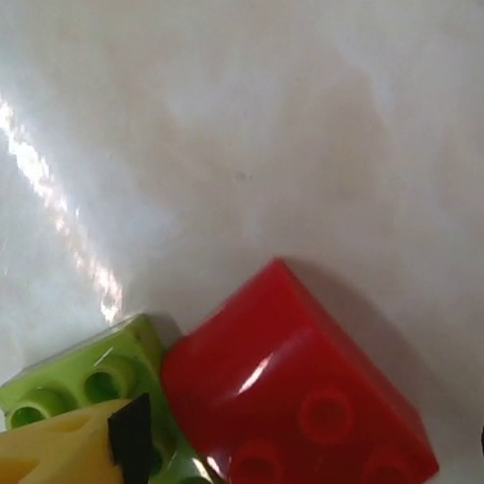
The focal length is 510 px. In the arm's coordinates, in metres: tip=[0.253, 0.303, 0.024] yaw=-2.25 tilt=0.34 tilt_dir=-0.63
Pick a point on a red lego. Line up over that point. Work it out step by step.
Red lego: at (301, 415)
Where the gripper would land: (317, 424)
Offset right in the image: about -0.003 m
Offset up in the image: about 0.004 m
Image right, in the arm's axes = (cos(yaw), sin(yaw)) = (cos(-2.25), sin(-2.25)) = (-0.628, -0.778)
Image up, in the arm's axes = (-sin(yaw), cos(yaw)) = (0.778, -0.628)
Move = offset right * image right + offset up * image up = -0.003 * (-0.628, -0.778) + 0.004 * (0.778, -0.628) = (0.005, 0.000) m
Goal = tip + move = (0.253, 0.303) + (0.005, 0.000) = (0.258, 0.303) m
Distance to move = sqrt(0.005^2 + 0.000^2) = 0.005 m
Already lined up (within 0.02 m)? 0.005 < 0.02, so yes
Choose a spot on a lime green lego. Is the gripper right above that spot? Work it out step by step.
Lime green lego: at (134, 350)
Where the gripper would land: (317, 424)
Offset right in the image: about -0.036 m
Offset up in the image: about 0.012 m
Image right, in the arm's axes = (cos(yaw), sin(yaw)) = (cos(-2.25), sin(-2.25)) = (-0.628, -0.778)
Image up, in the arm's axes = (-sin(yaw), cos(yaw)) = (0.778, -0.628)
Move = offset right * image right + offset up * image up = -0.036 * (-0.628, -0.778) + 0.012 * (0.778, -0.628) = (0.032, 0.020) m
Goal = tip + move = (0.253, 0.303) + (0.032, 0.020) = (0.285, 0.323) m
Distance to move = sqrt(0.032^2 + 0.020^2) = 0.038 m
Lined up (within 0.02 m)? 0.038 >= 0.02, so no
